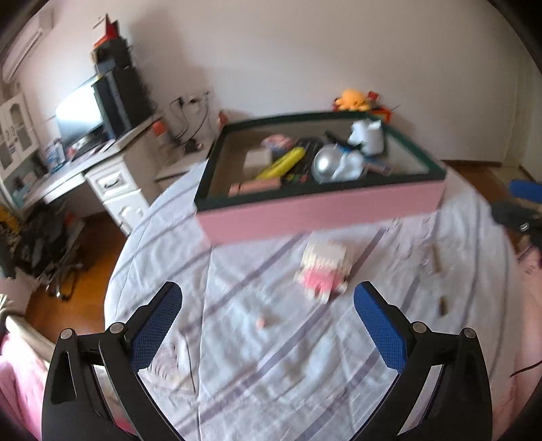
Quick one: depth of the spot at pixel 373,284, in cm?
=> 15.7 cm
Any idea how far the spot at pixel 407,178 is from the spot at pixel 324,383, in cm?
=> 19.4 cm
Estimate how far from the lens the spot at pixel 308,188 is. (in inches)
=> 7.0 in
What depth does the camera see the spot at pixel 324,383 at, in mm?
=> 108 mm
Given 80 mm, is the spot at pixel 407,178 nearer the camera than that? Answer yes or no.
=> no
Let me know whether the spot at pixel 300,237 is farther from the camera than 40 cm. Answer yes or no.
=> no
